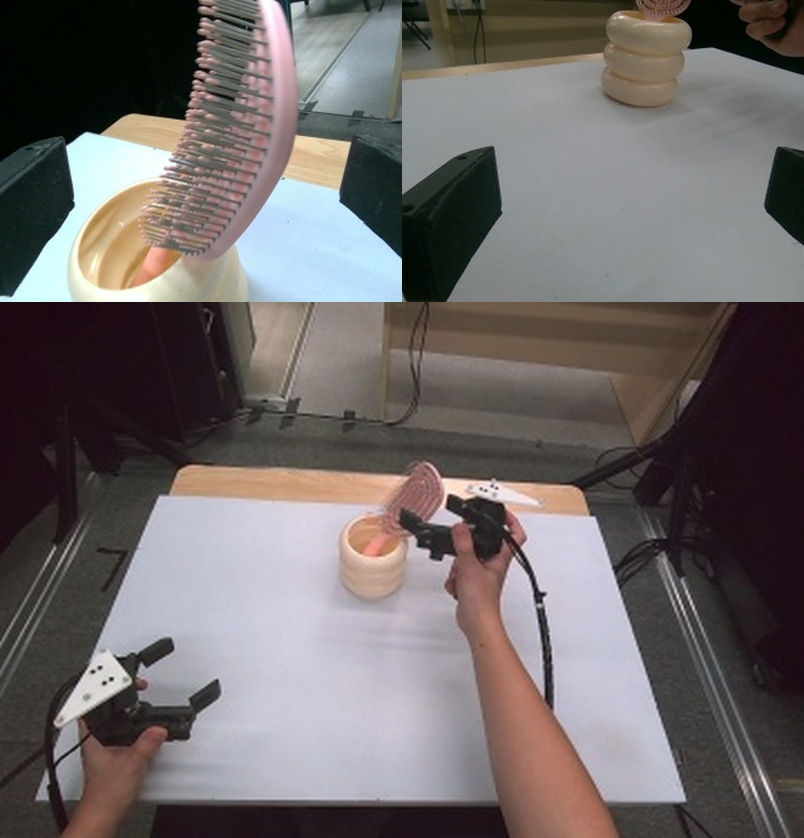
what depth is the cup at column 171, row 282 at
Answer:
around 13.2 centimeters
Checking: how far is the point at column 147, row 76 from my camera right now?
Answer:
around 130.1 centimeters
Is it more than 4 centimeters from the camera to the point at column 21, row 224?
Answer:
yes
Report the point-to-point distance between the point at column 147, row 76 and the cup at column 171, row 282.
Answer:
around 126.7 centimeters
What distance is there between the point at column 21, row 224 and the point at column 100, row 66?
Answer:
around 128.2 centimeters
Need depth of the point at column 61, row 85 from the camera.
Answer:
around 109.9 centimeters
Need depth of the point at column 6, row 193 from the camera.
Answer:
around 6.0 centimeters
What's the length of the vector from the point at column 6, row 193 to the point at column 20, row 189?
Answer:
around 0.5 centimeters
